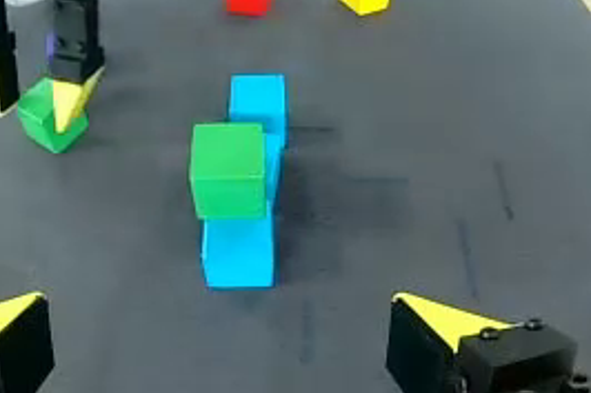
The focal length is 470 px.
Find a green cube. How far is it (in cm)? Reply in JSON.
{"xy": [229, 152], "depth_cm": 19.0}
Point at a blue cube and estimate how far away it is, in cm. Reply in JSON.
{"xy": [258, 96], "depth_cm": 25.5}
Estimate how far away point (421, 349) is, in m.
0.083
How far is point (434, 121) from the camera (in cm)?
27.6
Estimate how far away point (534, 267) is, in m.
0.202
